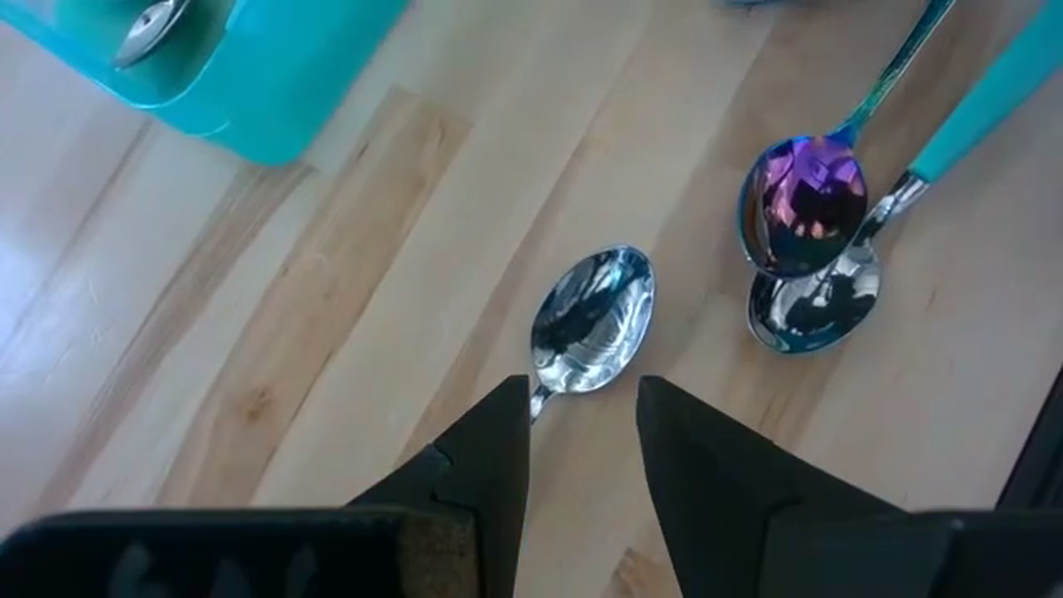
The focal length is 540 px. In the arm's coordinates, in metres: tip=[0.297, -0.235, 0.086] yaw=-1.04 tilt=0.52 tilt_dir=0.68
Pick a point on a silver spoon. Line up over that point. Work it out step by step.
Silver spoon: pixel (593, 321)
Where the gripper would land: (585, 397)
Error right in the picture ≈ 0.003 m
Error up in the picture ≈ 0.027 m
Picture right, in the arm's axes = (cos(yaw), sin(yaw)) = (cos(-1.04), sin(-1.04)) = (0.506, -0.862)
Picture up, in the arm's axes = (-sin(yaw), cos(yaw)) = (0.862, 0.506)
Move = error right * picture right + error up * picture up = 0.003 * (0.506, -0.862) + 0.027 * (0.862, 0.506) = (0.025, 0.011) m
New position = tip + move = (0.297, -0.235) + (0.025, 0.011) = (0.322, -0.224) m
Length of the move = sqrt(0.025^2 + 0.011^2) = 0.027 m
Lined up before moving (within 0.02 m)? 0.027 >= 0.02, so no
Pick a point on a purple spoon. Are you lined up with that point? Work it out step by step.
Purple spoon: pixel (803, 203)
Where the gripper would land: (585, 397)
Error right in the picture ≈ 0.074 m
Error up in the picture ≈ 0.063 m
Picture right, in the arm's axes = (cos(yaw), sin(yaw)) = (cos(-1.04), sin(-1.04)) = (0.506, -0.862)
Picture up, in the arm's axes = (-sin(yaw), cos(yaw)) = (0.862, 0.506)
Move = error right * picture right + error up * picture up = 0.074 * (0.506, -0.862) + 0.063 * (0.862, 0.506) = (0.092, -0.032) m
New position = tip + move = (0.297, -0.235) + (0.092, -0.032) = (0.389, -0.267) m
Length of the move = sqrt(0.092^2 + (-0.032)^2) = 0.097 m
Lined up (within 0.02 m)? 0.097 >= 0.02, so no
